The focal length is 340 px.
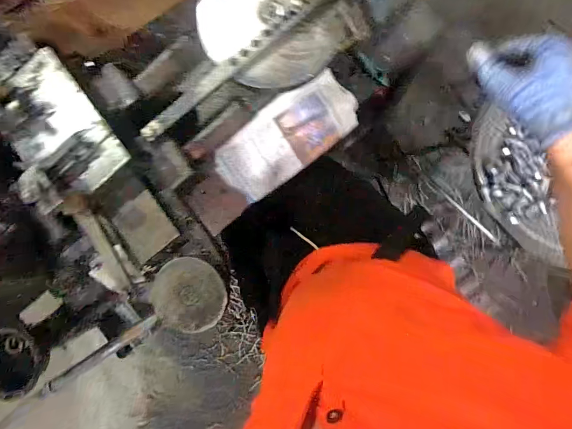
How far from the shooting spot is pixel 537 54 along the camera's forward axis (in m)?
0.338

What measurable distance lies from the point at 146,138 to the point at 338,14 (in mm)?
298

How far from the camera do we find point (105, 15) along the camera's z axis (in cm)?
54.4

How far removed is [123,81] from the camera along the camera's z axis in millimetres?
477

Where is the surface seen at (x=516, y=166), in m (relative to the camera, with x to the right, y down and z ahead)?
(0.387, -0.080, 0.576)

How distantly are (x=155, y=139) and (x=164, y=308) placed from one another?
0.226 m

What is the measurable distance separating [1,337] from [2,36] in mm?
508

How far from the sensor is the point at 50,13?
19.06 inches

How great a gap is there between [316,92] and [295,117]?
5.0 cm

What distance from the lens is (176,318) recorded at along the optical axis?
1.487 feet

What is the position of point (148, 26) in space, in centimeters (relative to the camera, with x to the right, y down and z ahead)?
(-23.8, -32.6, 59.3)

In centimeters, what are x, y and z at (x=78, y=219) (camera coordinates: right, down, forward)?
(-31.0, 0.8, 51.4)

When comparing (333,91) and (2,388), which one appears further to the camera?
(2,388)

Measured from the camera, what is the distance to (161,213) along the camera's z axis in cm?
45.7

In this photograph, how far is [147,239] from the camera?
0.461 m

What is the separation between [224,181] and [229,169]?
2.3cm

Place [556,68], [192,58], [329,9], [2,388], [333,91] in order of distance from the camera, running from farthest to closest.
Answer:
[2,388] > [333,91] > [192,58] > [329,9] > [556,68]

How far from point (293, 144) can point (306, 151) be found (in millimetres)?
27

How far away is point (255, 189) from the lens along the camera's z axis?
59.5 centimetres

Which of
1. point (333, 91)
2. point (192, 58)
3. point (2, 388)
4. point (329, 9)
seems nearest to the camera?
point (329, 9)

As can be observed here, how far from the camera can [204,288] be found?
44.4 cm

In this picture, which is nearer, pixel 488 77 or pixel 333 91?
pixel 488 77
